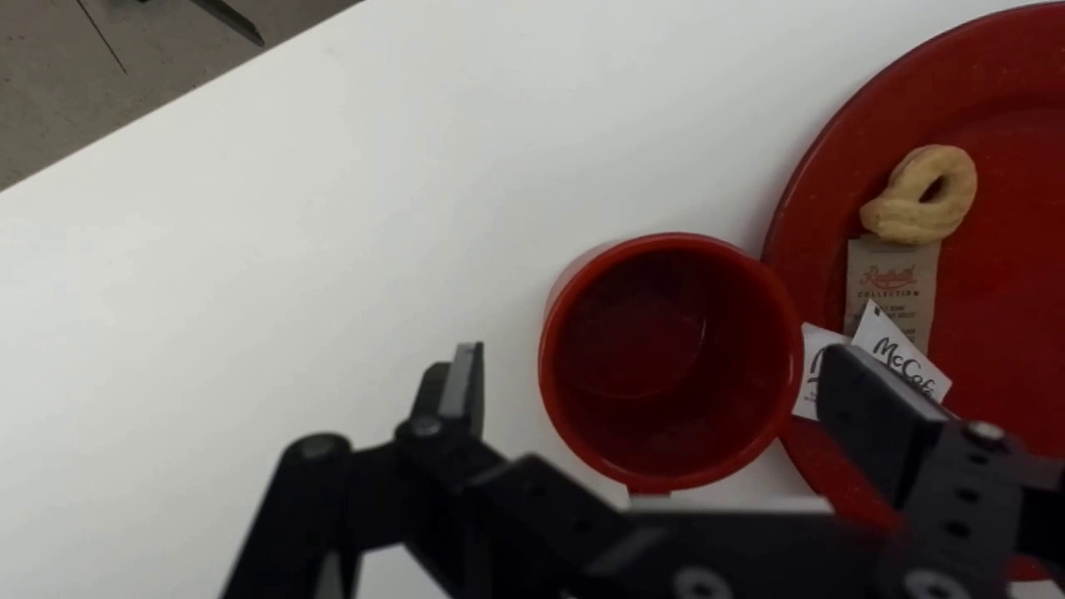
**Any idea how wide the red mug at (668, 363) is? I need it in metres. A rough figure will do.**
0.09

